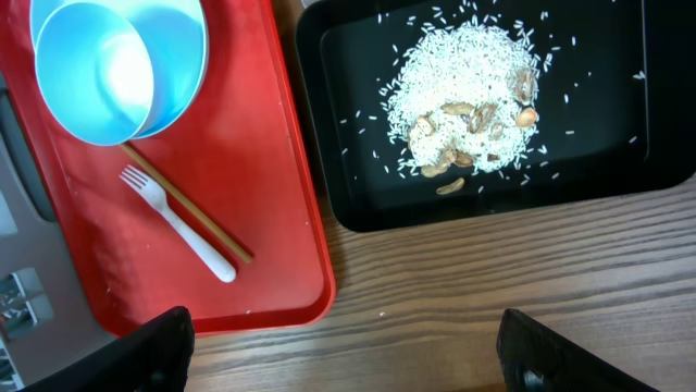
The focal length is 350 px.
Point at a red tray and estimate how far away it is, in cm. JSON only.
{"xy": [228, 154], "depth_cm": 34.7}
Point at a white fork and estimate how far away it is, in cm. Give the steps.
Pixel: (134, 178)
Edges: (126, 167), (234, 278)
Size in the image = sqrt((234 - 126)**2 + (278 - 167)**2) = 155 px
True size ~ 16.3 cm
Depth = focal length * true size / size in the image = 350 * 16.3 / 155 = 36.8 cm
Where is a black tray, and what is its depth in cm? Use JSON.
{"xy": [629, 32], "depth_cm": 26.5}
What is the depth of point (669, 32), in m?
0.248
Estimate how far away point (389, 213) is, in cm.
32.7
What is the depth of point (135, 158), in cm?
36.2
